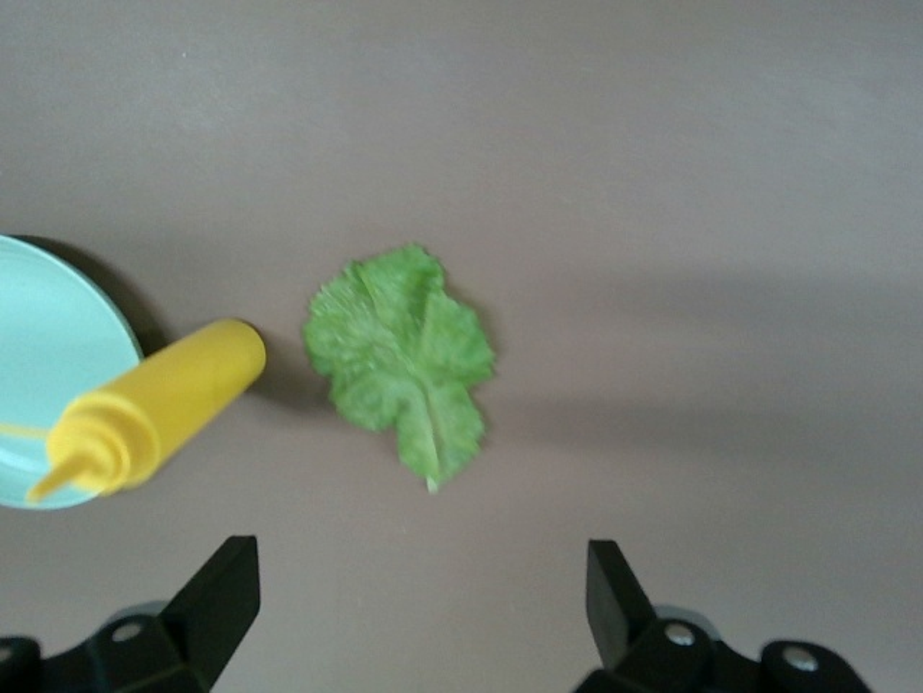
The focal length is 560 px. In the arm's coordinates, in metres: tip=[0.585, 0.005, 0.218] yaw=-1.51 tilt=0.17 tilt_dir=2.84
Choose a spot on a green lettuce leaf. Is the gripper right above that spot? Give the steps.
Green lettuce leaf: pixel (401, 352)
Where the gripper would land: (464, 357)
Error right in the image: about -0.041 m
Error up in the image: about 0.001 m
Image right, in the arm's axes = (cos(yaw), sin(yaw)) = (cos(-1.51), sin(-1.51)) = (0.061, -0.998)
Image up, in the arm's axes = (-sin(yaw), cos(yaw)) = (0.998, 0.061)
Move = error right * image right + error up * image up = -0.041 * (0.061, -0.998) + 0.001 * (0.998, 0.061) = (-0.002, 0.041) m
Goal = tip + move = (0.585, 0.005) + (-0.002, 0.041) = (0.583, 0.046) m
Length of the move = sqrt((-0.002)^2 + 0.041^2) = 0.041 m
Lined up (within 0.02 m)? 0.041 >= 0.02, so no
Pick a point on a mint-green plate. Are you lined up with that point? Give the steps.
Mint-green plate: pixel (68, 342)
Where the gripper would land: (464, 357)
Error right in the image: about -0.275 m
Error up in the image: about 0.007 m
Image right, in the arm's axes = (cos(yaw), sin(yaw)) = (cos(-1.51), sin(-1.51)) = (0.061, -0.998)
Image up, in the arm's axes = (-sin(yaw), cos(yaw)) = (0.998, 0.061)
Move = error right * image right + error up * image up = -0.275 * (0.061, -0.998) + 0.007 * (0.998, 0.061) = (-0.010, 0.275) m
Goal = tip + move = (0.585, 0.005) + (-0.010, 0.275) = (0.575, 0.280) m
Length of the move = sqrt((-0.010)^2 + 0.275^2) = 0.275 m
Lined up (within 0.02 m)? 0.275 >= 0.02, so no
